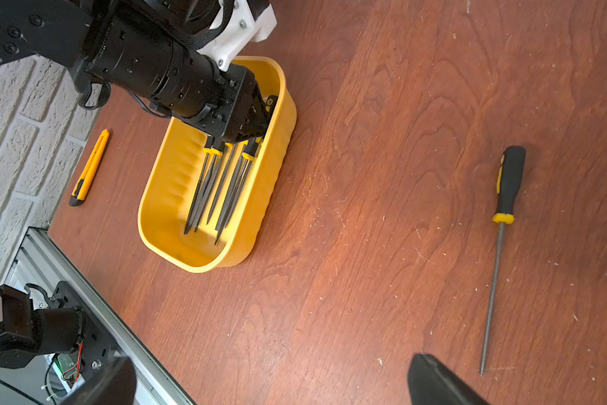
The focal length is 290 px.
sideways offset of the shallow yellow plastic tub at (185, 150) from fingertips - 13 centimetres to the left
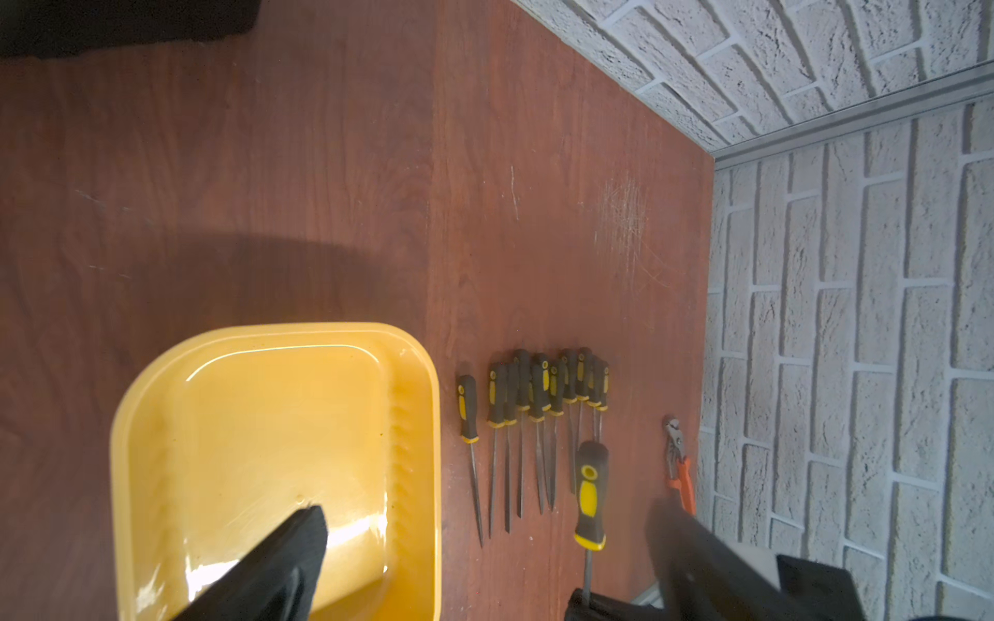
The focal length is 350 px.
sideways offset of the shallow yellow plastic storage box at (267, 419) from fingertips - 16 centimetres to the left
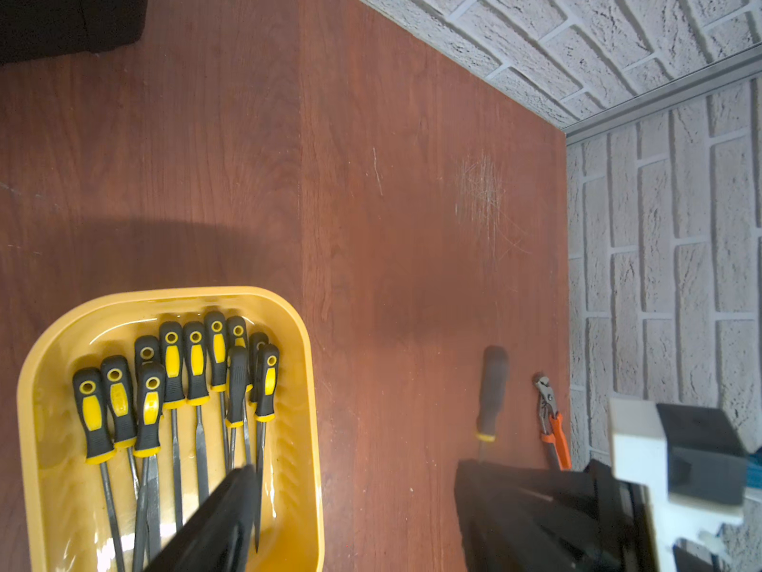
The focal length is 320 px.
sideways offset of the shallow yellow plastic tub at (96, 330) from fingertips - 19 centimetres to the left
